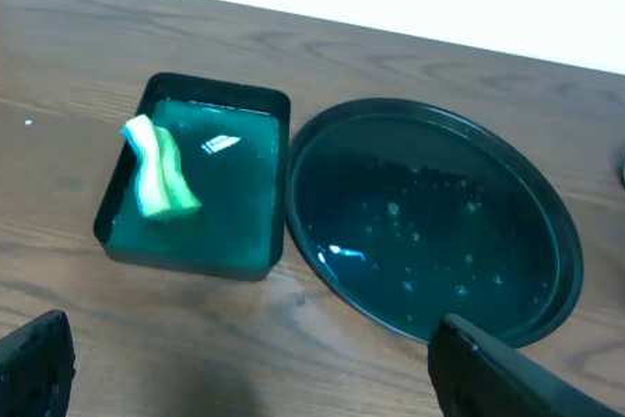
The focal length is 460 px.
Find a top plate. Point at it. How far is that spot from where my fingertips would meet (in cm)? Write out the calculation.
Where the fingertips would meet: pixel (248, 335), depth ≈ 9.5 cm
Top plate: pixel (431, 221), depth ≈ 54.0 cm
Forward = object depth - fingertip depth = 54.0 - 9.5 = 44.5 cm
Right of the fingertips ≈ 21.4 cm
Down from the fingertips ≈ 2.2 cm
Straight-line distance = √(forward² + right² + down²) = √(44.5² + 21.4² + 2.2²) = 49.4 cm
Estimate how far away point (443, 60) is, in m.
0.780
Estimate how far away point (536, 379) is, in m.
0.065
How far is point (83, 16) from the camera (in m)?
0.727
